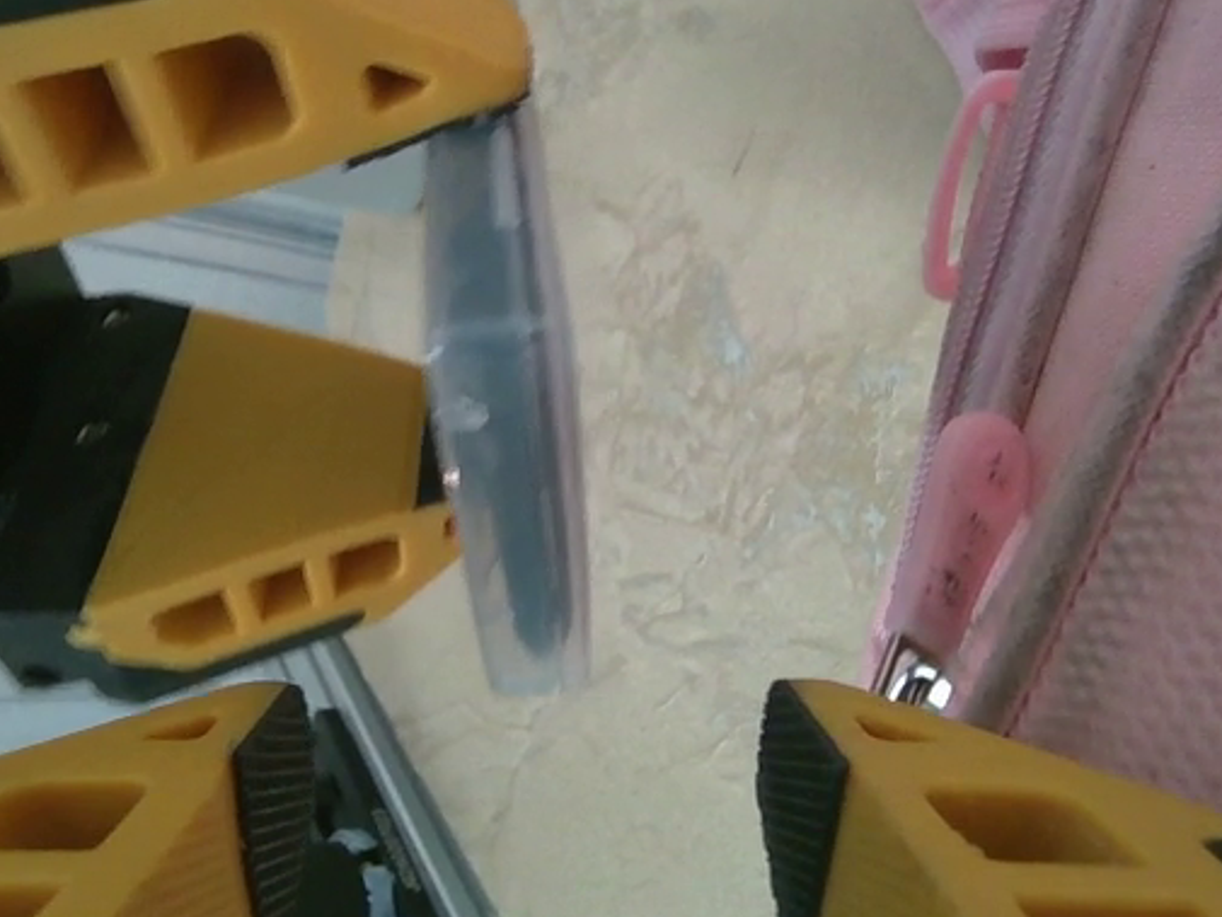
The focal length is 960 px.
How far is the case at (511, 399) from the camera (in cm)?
8.2
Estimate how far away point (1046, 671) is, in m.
0.086
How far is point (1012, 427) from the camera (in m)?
0.110
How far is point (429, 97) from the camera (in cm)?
9.0
